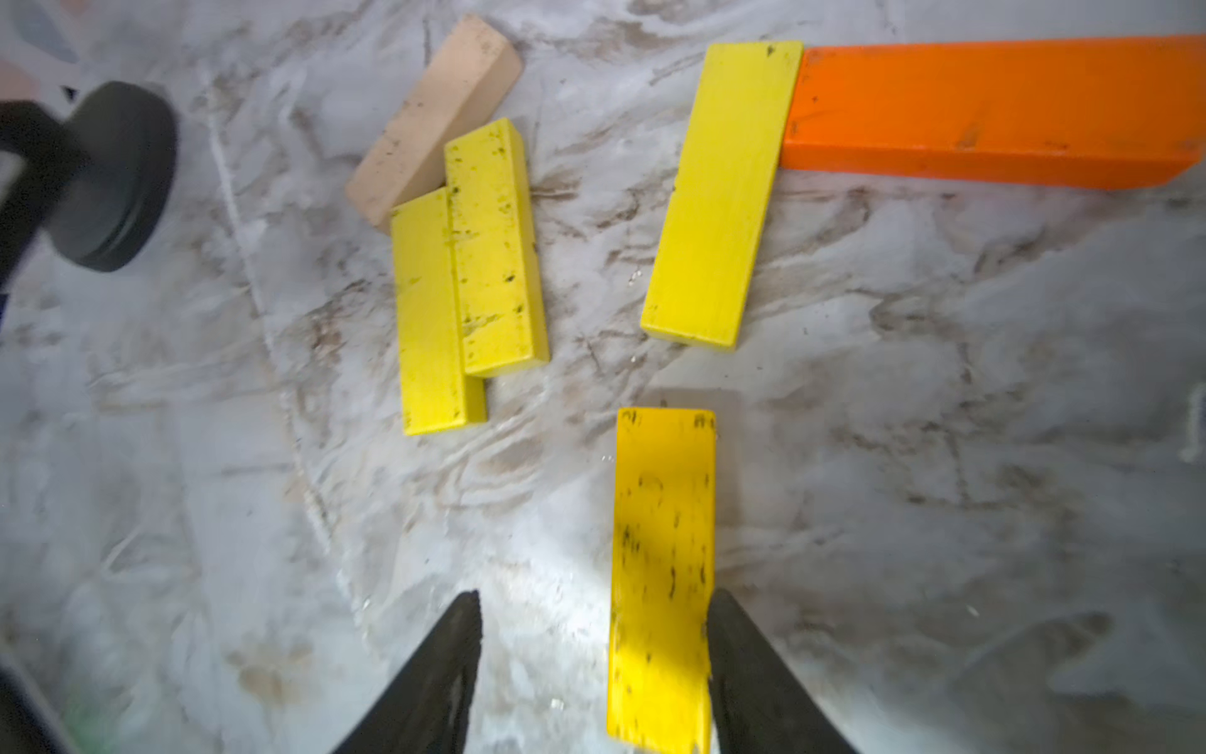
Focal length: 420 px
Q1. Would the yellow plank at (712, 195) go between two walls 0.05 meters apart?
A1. yes

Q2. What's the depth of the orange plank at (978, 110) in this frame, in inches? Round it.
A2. It's roughly 4 inches from the lens.

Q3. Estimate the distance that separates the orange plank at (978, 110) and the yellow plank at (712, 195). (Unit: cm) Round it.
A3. I'd say 7 centimeters.

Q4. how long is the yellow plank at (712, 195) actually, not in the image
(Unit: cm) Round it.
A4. That's around 9 centimeters.

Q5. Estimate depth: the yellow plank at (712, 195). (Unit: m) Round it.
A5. Depth: 0.13 meters.

